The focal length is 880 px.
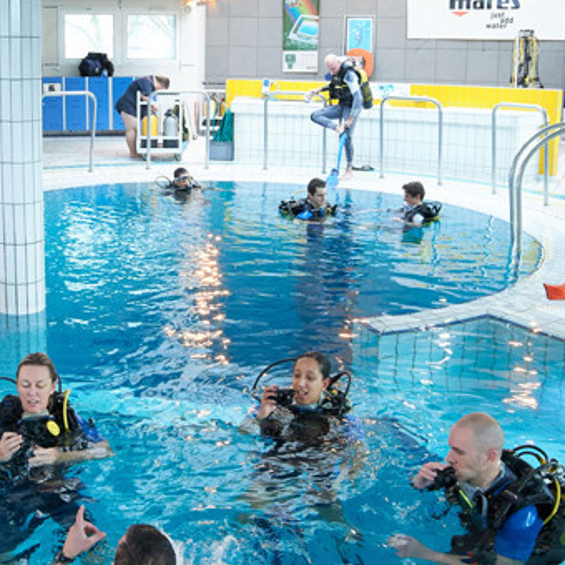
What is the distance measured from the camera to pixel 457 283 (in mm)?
8567

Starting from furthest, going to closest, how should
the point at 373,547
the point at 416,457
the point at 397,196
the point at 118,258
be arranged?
the point at 397,196
the point at 118,258
the point at 416,457
the point at 373,547

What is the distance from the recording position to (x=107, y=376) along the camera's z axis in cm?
628

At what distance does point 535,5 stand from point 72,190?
1202cm

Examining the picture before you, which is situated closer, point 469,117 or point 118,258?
point 118,258

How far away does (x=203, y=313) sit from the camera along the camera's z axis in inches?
299

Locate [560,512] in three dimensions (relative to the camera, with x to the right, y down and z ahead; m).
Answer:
(1.15, 0.94, 3.97)

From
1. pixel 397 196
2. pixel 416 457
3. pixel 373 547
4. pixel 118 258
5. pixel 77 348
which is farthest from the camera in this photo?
pixel 397 196

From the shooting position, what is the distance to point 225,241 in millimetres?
9963

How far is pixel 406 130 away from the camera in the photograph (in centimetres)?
1432

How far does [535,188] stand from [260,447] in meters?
8.95

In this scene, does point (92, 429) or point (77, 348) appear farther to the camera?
point (77, 348)

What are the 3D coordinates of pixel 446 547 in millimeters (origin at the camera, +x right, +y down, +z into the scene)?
(750, 1225, 4418)

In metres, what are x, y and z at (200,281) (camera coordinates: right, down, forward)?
(-0.80, -0.02, 8.48)

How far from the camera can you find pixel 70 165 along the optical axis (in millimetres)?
14775

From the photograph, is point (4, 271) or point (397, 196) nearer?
point (4, 271)

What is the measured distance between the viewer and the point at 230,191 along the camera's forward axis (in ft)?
42.0

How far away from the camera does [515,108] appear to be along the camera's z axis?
1373 cm

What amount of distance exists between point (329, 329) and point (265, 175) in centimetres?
695

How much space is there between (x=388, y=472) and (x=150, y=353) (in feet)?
7.53

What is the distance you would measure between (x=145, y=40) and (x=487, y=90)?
8764 mm

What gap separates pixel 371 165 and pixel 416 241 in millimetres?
4653

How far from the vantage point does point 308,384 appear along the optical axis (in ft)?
16.0
